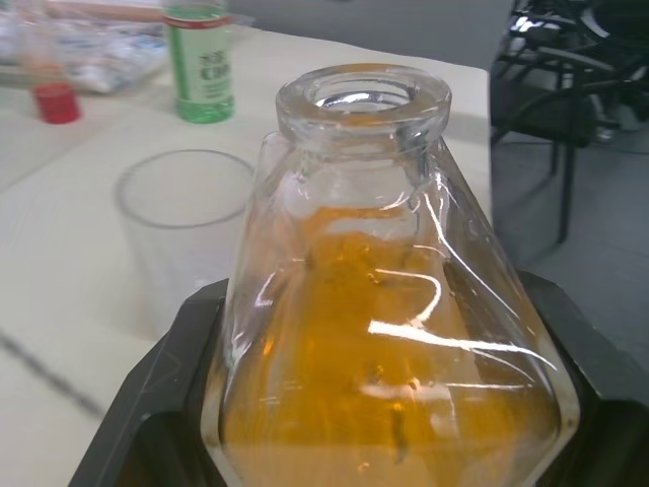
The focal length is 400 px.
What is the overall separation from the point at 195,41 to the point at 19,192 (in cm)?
20.6

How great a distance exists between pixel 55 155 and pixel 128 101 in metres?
0.123

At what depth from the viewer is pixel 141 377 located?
0.060 metres

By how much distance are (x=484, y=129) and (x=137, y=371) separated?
484 mm

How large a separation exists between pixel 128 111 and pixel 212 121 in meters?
0.097

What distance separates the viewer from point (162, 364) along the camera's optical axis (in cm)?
6.1

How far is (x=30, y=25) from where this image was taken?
1.181 feet

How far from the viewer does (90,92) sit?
0.454m

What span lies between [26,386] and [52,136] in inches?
11.13

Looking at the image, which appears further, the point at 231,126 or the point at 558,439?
the point at 231,126

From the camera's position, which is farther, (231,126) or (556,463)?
(231,126)

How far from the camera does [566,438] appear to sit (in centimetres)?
5.7

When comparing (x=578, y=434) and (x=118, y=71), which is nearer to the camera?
(x=578, y=434)

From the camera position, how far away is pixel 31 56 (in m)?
0.371

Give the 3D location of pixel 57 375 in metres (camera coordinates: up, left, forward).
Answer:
(-0.070, 0.142, 0.210)

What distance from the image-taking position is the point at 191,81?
0.404m

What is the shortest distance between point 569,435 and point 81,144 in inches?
17.34

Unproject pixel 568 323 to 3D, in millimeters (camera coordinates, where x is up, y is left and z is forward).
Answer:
(-13, -39, 64)

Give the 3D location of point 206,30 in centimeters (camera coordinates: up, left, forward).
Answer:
(20.4, 11.3, 38.0)

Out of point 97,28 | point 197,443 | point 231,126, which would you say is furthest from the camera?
point 97,28

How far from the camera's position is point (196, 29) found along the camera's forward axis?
37.5cm

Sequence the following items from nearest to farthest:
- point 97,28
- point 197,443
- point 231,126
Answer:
1. point 197,443
2. point 231,126
3. point 97,28

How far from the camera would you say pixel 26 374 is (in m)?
0.209
